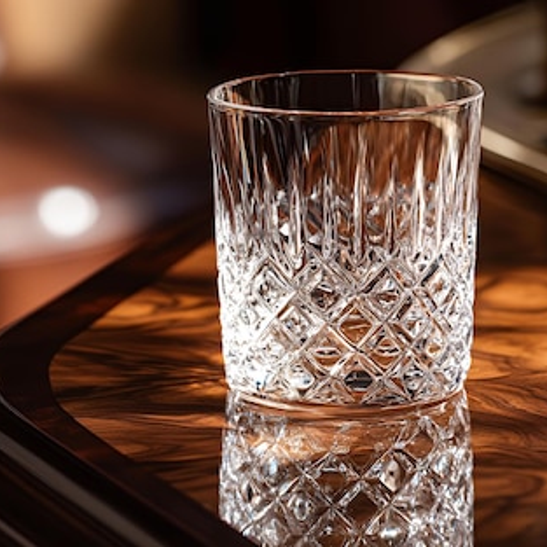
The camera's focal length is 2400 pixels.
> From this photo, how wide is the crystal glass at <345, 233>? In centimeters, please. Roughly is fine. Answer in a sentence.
My estimate is 8 cm.
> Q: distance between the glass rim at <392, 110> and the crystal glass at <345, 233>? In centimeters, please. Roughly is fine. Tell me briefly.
roughly 4 cm
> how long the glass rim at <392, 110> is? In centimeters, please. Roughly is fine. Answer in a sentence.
I'd say 8 cm.
